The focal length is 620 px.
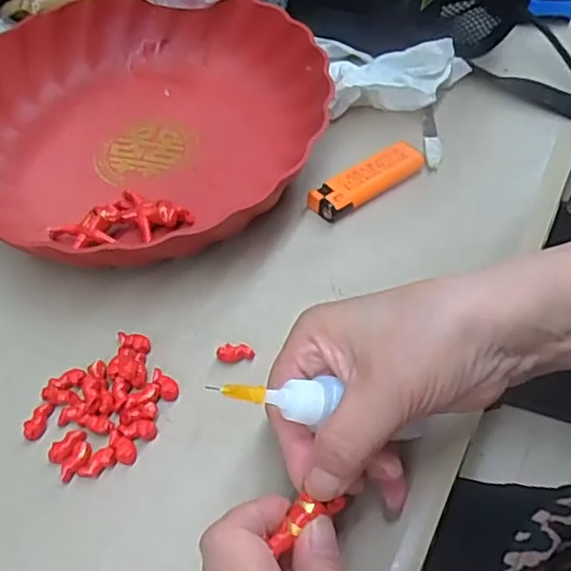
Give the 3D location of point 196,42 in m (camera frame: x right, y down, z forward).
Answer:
(-0.067, -0.183, 0.456)

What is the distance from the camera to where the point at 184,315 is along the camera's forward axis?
327 mm

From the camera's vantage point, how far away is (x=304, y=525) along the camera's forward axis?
236 mm

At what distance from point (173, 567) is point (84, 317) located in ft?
0.448

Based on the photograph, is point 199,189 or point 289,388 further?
point 199,189

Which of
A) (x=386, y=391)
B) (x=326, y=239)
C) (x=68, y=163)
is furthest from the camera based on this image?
(x=68, y=163)

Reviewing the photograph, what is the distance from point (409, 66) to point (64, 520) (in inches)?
14.38

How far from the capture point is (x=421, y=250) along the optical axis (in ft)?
1.203

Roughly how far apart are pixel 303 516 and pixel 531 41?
411 millimetres

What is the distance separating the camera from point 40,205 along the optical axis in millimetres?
388

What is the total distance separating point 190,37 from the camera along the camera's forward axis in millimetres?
459

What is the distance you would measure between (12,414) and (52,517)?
58mm

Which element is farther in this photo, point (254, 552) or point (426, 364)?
point (426, 364)

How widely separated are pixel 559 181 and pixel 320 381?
0.242 m

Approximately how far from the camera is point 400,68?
44.4cm

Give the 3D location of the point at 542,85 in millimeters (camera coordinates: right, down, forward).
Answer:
(186, -145, 457)

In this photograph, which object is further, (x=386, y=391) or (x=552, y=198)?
(x=552, y=198)

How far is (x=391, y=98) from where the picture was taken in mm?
428

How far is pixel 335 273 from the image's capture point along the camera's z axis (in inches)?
13.71

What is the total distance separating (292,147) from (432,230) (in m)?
0.104

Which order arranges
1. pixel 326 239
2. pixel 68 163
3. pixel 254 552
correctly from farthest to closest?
1. pixel 68 163
2. pixel 326 239
3. pixel 254 552

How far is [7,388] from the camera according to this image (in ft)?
1.001

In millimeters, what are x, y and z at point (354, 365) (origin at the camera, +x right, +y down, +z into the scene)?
(27, 31, 246)
